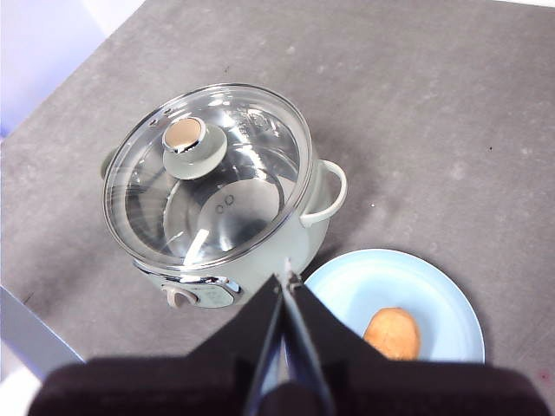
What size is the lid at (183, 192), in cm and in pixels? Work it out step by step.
Real size ≈ 23.8 cm
Opposite edges: (116, 239), (299, 113)
Size in pixels = √((299 - 116)² + (239 - 113)²) = 222 px
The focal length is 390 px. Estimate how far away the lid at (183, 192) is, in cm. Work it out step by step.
Depth = focal length · real size / size in pixels = 390 · 23.8 / 222 = 41.8 cm
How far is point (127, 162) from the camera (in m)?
0.46
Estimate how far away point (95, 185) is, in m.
0.65
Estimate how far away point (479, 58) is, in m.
0.59
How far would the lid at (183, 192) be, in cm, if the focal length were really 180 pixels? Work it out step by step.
Depth = focal length · real size / size in pixels = 180 · 23.8 / 222 = 19.3 cm
